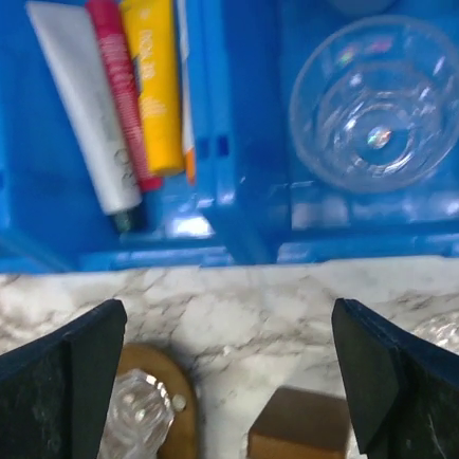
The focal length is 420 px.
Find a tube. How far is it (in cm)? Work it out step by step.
Location: (62, 26)
Edges: (69, 121), (113, 104)
Span in pixels = √((113 - 69)² + (121 - 104)²) = 47 px
Physical span ≈ 3.4 cm
Distance = focal length · physical span / span in pixels = 420 · 3.4 / 47 = 30.4 cm
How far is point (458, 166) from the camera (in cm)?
26.9
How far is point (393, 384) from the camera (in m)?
0.091
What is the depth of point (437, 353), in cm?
9.2
